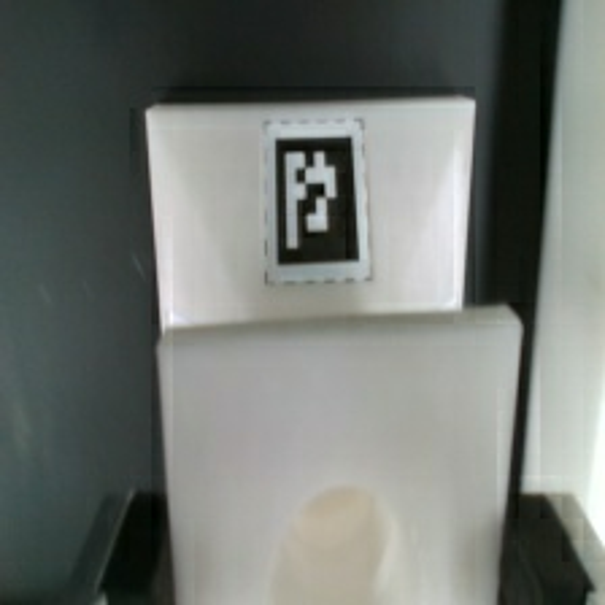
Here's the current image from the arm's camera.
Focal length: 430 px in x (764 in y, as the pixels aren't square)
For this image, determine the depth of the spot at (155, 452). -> 14 cm
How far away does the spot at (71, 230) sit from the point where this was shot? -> 12 cm
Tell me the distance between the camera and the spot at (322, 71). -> 12 cm
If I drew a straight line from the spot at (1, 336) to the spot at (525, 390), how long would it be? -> 16 cm
